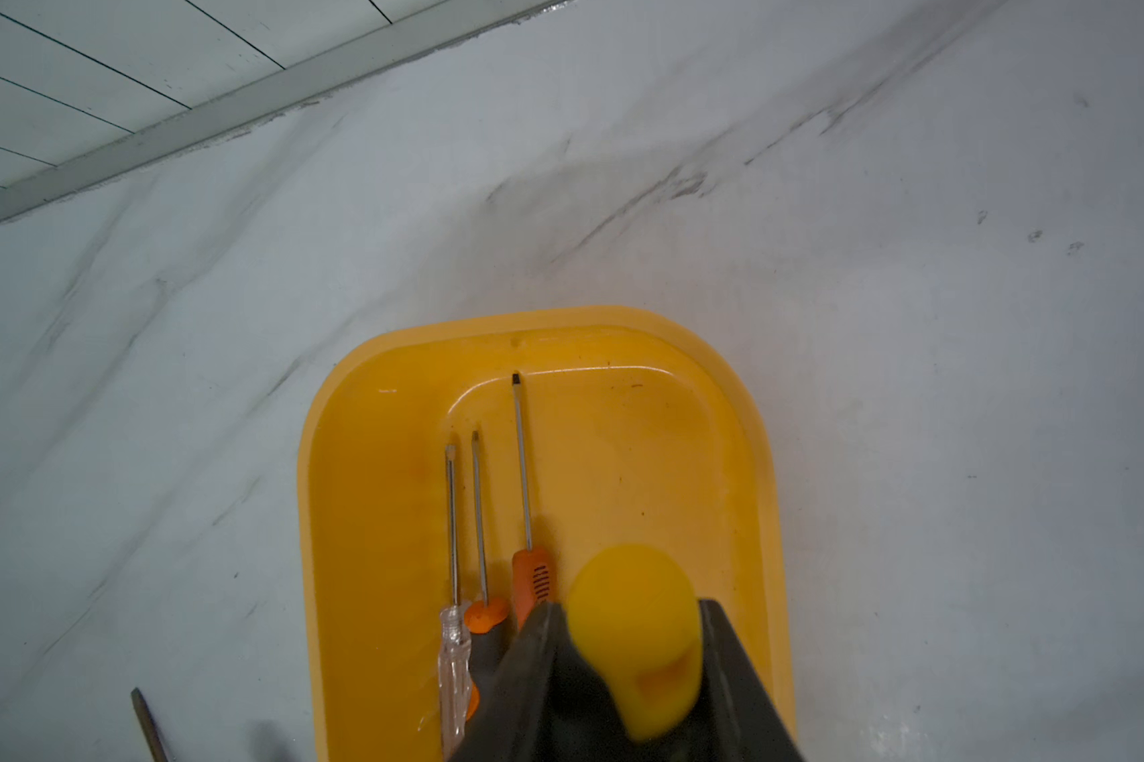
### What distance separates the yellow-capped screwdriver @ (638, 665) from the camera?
2.7 inches

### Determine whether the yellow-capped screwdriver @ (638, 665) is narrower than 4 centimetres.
Yes

